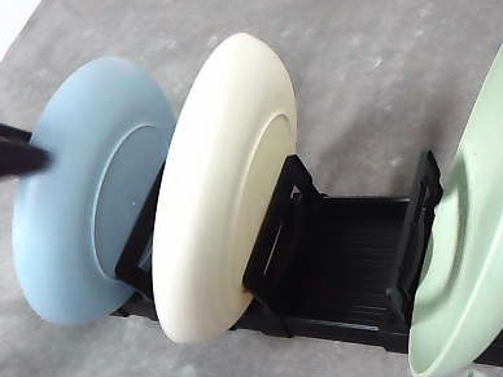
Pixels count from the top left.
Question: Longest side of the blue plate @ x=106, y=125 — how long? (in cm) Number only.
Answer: 17.9

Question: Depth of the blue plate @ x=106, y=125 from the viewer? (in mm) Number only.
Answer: 372

